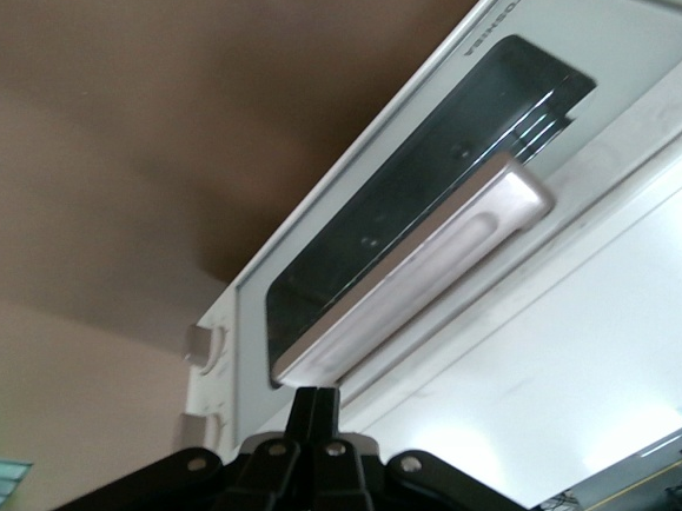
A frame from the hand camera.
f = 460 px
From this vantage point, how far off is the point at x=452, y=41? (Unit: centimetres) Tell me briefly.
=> The depth of the point at x=452, y=41 is 27.1 cm.
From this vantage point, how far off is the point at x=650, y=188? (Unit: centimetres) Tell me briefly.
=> The depth of the point at x=650, y=188 is 13.9 cm.
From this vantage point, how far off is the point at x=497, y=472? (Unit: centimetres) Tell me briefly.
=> The depth of the point at x=497, y=472 is 26.1 cm.
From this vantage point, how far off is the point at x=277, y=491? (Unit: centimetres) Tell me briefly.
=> The depth of the point at x=277, y=491 is 9.2 cm.
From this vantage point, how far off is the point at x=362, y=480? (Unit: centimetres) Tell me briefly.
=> The depth of the point at x=362, y=480 is 9.4 cm.
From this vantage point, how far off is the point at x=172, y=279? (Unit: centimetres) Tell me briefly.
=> The depth of the point at x=172, y=279 is 39.3 cm.
